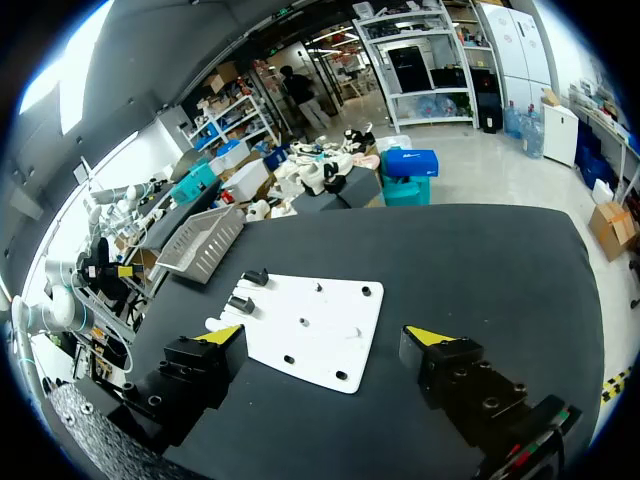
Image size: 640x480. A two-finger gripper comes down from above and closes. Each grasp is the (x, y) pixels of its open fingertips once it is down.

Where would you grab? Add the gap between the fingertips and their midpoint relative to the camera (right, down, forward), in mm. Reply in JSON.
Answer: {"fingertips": [[230, 310], [264, 303]], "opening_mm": 85, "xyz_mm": [-143, 103, 356]}

